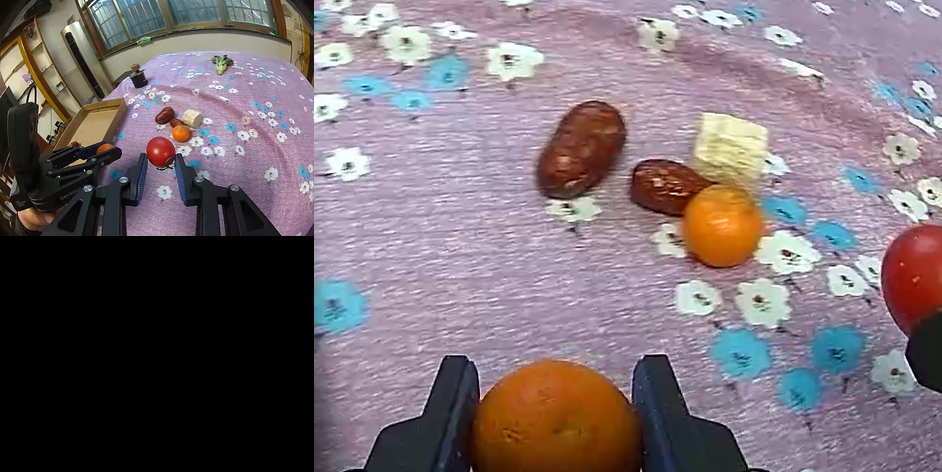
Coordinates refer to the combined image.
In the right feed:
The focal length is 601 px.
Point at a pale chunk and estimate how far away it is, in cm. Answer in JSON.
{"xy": [730, 147], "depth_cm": 24.0}
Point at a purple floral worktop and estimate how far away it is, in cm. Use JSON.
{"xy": [409, 262], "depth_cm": 21.8}
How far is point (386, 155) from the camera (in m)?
0.25
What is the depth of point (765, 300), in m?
0.22
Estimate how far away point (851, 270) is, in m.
0.23
